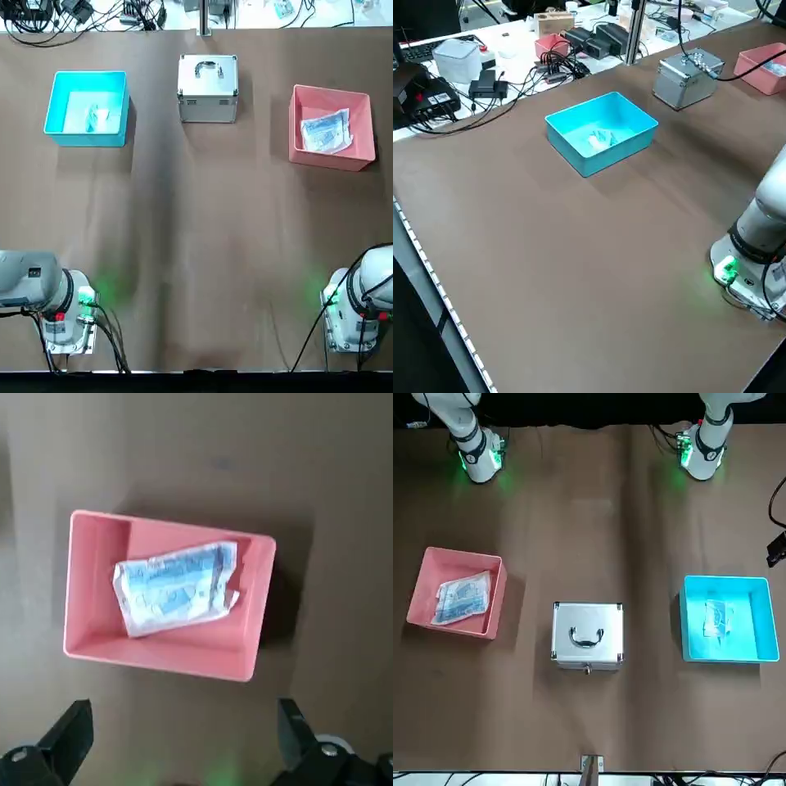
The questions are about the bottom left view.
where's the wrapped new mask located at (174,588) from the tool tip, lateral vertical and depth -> 1.9 inches to the left / 0.4 inches up / 16.8 inches forward
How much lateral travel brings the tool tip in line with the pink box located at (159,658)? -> 2.9 inches to the left
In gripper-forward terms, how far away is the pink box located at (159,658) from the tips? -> 15.5 inches
